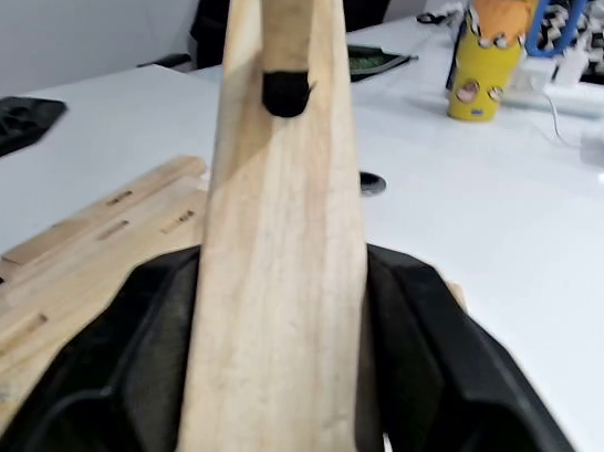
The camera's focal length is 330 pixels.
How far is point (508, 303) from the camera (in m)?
0.24
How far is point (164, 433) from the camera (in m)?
0.06
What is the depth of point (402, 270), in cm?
7.1
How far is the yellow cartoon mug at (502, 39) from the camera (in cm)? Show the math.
Real span ≈ 12.3 cm
Endpoints: (464, 30), (558, 53)
Span in pixels = √((558 − 464)² + (53 − 30)²) = 97 px
Distance from the camera = focal length × real span / span in pixels = 330 × 12.3 / 97 = 41.8 cm
